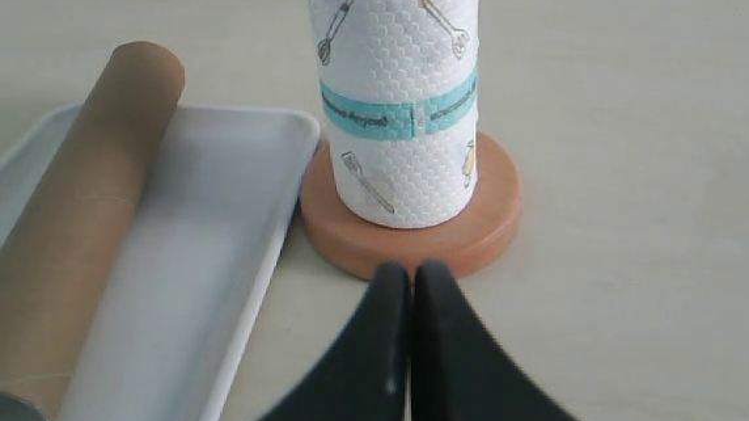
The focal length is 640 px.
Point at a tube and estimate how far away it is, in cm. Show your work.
Pixel: (81, 201)
Edges: (26, 203), (124, 241)
Size in pixels = sqrt((124 - 26)**2 + (241 - 203)**2) = 105 px
Actual size ~ 5.0 cm
Distance from the camera = focal length * actual size / size in pixels = 640 * 5.0 / 105 = 30.5 cm
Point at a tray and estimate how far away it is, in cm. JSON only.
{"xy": [211, 241], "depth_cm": 36.1}
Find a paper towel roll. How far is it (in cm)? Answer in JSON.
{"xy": [393, 46], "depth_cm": 25.6}
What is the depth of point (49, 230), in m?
0.30
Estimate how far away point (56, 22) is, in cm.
59.2
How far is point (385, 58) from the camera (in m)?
0.26
